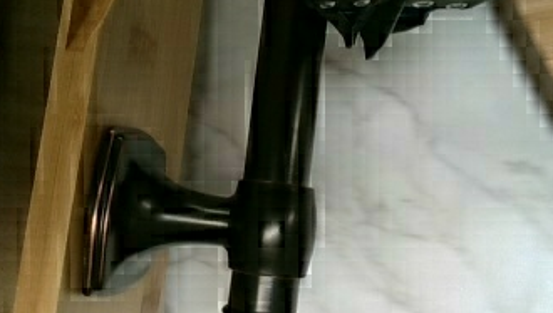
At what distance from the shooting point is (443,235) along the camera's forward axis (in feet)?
0.793

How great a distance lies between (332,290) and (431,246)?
0.163 feet

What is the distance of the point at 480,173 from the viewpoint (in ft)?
0.795

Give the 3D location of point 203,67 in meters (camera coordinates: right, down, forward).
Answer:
(-0.037, -0.045, 0.259)

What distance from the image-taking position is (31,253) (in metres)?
0.126

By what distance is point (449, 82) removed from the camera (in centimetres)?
24.7

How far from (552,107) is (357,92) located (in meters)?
0.086

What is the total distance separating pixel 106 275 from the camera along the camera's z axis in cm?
14.2

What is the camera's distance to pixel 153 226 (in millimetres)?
145

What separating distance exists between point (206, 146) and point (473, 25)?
141 mm

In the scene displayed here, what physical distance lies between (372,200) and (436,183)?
0.099 feet

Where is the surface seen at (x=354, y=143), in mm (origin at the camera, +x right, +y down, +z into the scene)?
(37, -6, 249)

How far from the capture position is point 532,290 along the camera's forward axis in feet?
0.774

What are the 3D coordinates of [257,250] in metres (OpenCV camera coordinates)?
(-0.005, 0.025, 0.141)

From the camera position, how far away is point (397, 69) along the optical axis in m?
0.250

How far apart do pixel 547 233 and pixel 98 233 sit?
195 millimetres

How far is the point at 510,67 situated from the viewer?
0.245 m

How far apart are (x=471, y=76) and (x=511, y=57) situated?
0.79 inches
